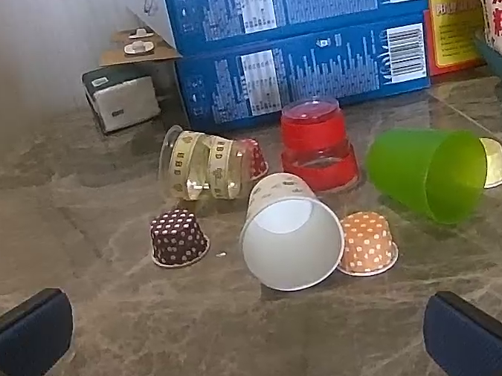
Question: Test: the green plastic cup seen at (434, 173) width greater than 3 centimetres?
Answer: yes

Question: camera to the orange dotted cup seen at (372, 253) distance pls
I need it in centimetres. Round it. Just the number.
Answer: 38

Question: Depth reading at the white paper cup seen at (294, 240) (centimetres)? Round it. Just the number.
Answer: 37

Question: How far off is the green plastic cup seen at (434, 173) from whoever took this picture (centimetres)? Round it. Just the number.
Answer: 41

